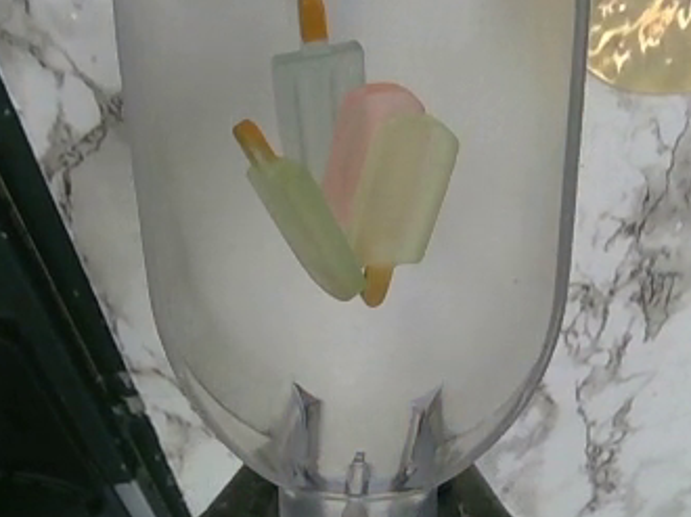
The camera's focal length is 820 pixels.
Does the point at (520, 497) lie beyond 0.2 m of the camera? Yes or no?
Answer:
Yes.
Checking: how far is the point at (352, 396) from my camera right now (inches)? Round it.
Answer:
4
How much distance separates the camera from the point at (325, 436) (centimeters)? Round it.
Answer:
12
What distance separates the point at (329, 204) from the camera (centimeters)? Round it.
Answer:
10
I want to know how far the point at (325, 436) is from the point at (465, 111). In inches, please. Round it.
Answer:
2
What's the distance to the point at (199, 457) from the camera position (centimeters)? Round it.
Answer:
36
